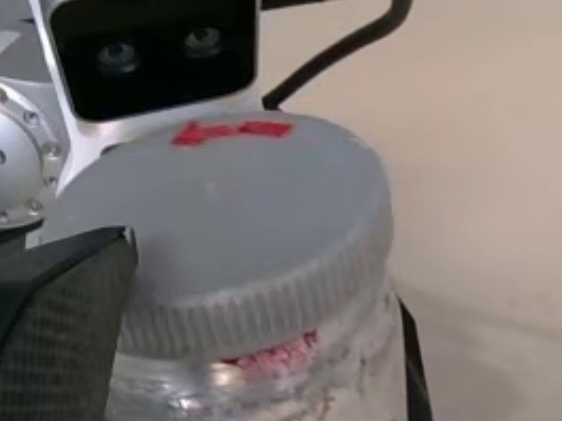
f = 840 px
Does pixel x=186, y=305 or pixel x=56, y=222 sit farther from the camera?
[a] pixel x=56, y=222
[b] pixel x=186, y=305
a

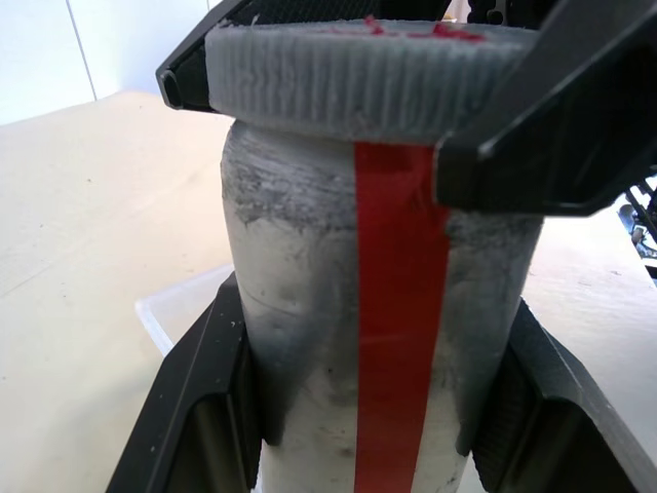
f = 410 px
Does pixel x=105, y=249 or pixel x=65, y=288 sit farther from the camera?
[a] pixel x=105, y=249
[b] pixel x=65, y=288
a

